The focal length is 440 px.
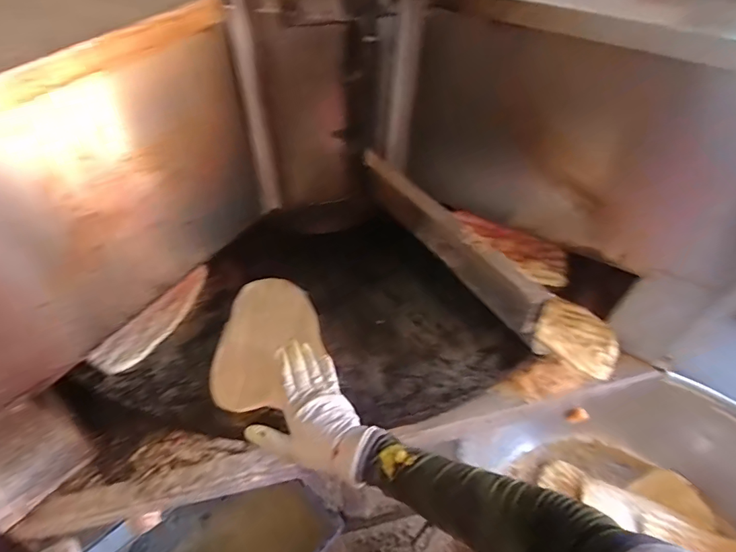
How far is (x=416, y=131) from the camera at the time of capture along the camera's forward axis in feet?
2.542

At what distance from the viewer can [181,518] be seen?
0.857 m

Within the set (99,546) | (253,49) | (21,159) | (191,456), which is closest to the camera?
(21,159)

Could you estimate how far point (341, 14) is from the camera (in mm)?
514

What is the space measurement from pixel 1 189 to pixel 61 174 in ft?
0.157

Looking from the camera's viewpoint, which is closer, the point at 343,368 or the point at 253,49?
the point at 253,49

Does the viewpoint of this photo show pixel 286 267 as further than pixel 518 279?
Yes

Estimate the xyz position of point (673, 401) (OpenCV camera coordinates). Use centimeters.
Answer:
(66.1, 27.2, 97.6)

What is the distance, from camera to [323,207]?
0.722 meters

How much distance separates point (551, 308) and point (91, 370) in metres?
0.688

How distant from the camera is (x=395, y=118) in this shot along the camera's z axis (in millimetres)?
658

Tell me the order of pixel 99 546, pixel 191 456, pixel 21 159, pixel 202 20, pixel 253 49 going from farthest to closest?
pixel 99 546, pixel 191 456, pixel 253 49, pixel 202 20, pixel 21 159

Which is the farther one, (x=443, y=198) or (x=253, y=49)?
(x=443, y=198)

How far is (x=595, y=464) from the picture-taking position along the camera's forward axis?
99.5 centimetres

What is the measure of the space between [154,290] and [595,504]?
0.912 meters

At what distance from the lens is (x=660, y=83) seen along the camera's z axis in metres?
0.499

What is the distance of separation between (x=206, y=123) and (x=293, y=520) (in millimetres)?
738

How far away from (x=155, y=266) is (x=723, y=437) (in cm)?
113.5

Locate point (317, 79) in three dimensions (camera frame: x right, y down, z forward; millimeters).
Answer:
(-67, -261, 579)

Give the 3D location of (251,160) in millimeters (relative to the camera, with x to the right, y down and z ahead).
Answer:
(-164, -162, 609)

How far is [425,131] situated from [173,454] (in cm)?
64.1

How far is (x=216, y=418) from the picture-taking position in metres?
0.566

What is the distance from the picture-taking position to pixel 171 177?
1.633 feet
